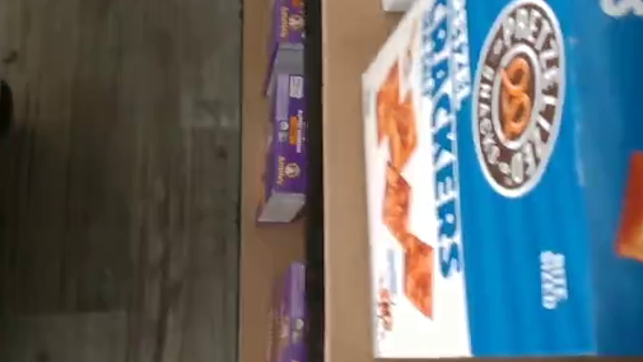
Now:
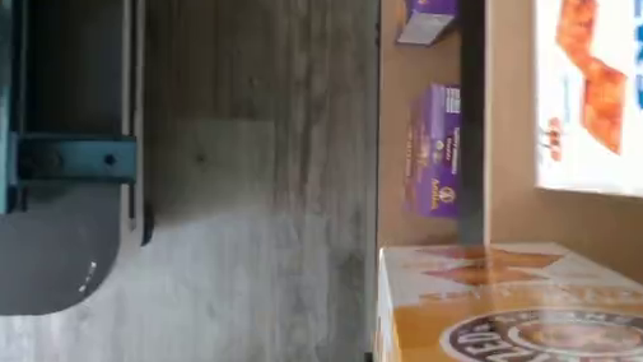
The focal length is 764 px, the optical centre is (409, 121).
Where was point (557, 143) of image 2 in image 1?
[387, 313]
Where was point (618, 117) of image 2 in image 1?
[429, 286]
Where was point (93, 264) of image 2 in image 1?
out of view
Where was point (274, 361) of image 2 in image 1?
out of view
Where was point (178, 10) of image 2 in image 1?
[26, 199]
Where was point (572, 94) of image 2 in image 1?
[396, 267]
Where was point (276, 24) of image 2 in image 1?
[132, 209]
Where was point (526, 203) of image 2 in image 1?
out of view
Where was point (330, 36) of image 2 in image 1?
[188, 219]
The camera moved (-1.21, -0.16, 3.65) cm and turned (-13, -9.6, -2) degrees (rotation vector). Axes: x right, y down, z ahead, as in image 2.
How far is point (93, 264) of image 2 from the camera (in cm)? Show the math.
Match in image 1: out of view, so can't triangulate
Depth ≈ 68.4 cm
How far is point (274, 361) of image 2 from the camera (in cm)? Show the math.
Match in image 1: out of view, so can't triangulate
Depth ≈ 101.5 cm
